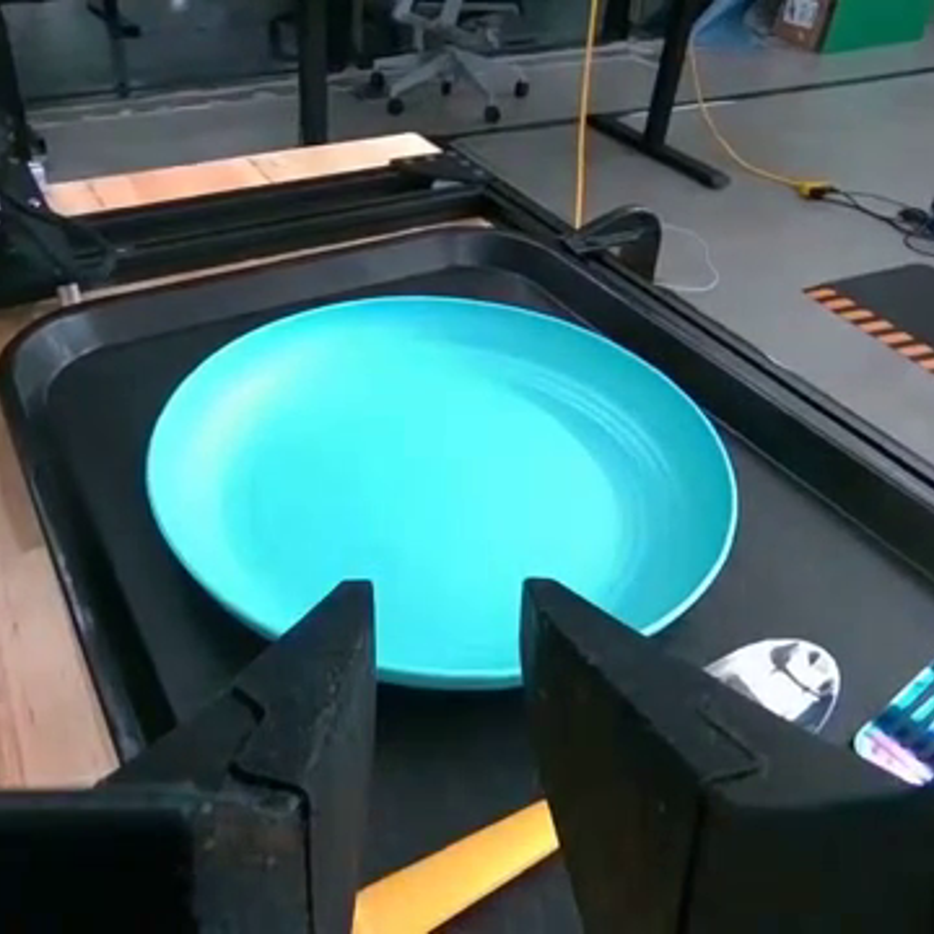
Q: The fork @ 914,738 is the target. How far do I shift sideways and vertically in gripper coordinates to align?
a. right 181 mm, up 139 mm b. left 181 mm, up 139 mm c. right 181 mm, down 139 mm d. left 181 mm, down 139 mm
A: c.
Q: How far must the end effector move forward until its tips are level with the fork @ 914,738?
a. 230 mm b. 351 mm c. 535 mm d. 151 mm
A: d.
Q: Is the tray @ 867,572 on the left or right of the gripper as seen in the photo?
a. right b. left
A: a.
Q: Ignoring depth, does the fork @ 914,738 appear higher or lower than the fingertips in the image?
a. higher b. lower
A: b.
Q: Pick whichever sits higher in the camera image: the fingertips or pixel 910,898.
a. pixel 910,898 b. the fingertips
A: b.
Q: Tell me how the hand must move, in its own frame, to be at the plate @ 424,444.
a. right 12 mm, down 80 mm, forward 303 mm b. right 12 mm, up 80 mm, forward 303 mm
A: a.
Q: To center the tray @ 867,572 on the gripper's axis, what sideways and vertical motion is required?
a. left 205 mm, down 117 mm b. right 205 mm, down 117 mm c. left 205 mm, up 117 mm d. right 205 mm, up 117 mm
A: b.
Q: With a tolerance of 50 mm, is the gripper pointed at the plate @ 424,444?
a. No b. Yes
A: a.
